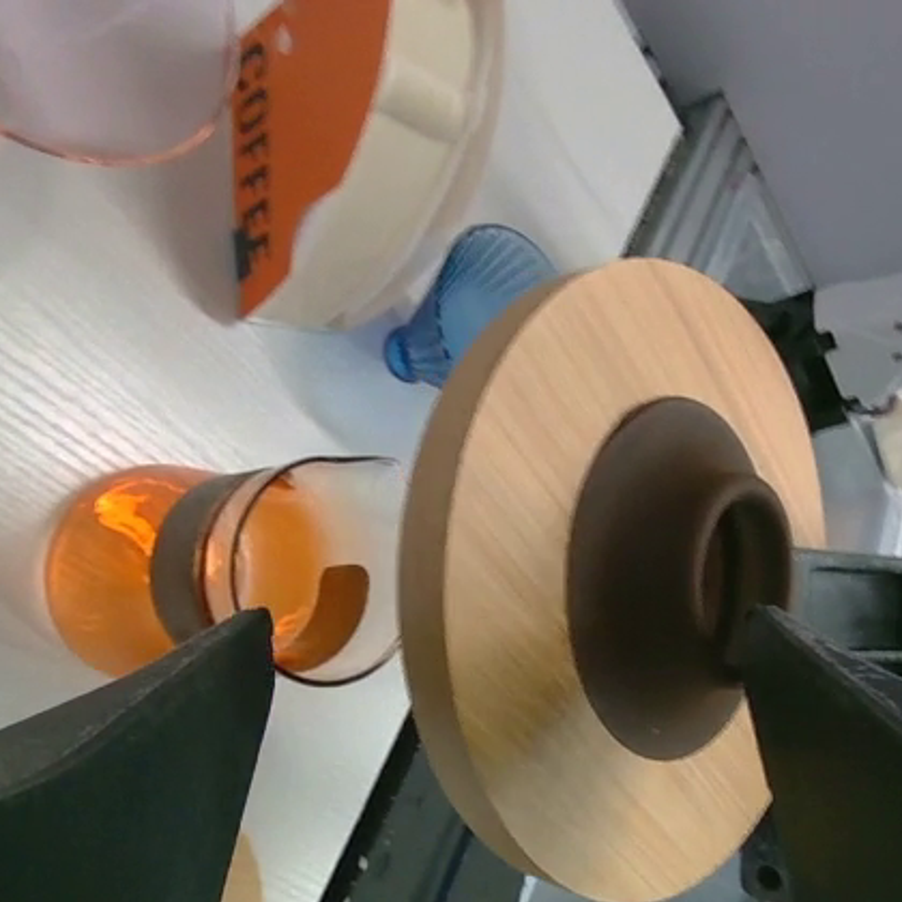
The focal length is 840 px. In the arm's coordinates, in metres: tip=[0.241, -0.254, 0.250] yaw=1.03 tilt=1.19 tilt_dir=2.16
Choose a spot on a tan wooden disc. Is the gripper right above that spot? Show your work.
Tan wooden disc: pixel (615, 825)
Going straight down, the gripper lands at: (503, 621)
Error right in the image ≈ 0.012 m
Error up in the image ≈ -0.035 m
Image right, in the arm's axes = (cos(yaw), sin(yaw)) = (cos(1.03), sin(1.03)) = (0.515, 0.857)
Image up, in the arm's axes = (-sin(yaw), cos(yaw)) = (-0.857, 0.515)
Move = error right × image right + error up × image up = 0.012 × (0.515, 0.857) + (-0.035) × (-0.857, 0.515) = (0.036, -0.008) m
Target = tip + move = (0.241, -0.254) + (0.036, -0.008) = (0.277, -0.262) m
Distance to move = √(0.036² + (-0.008)²) = 0.037 m
Lined up (within 0.02 m)? 0.037 ≥ 0.02, so no
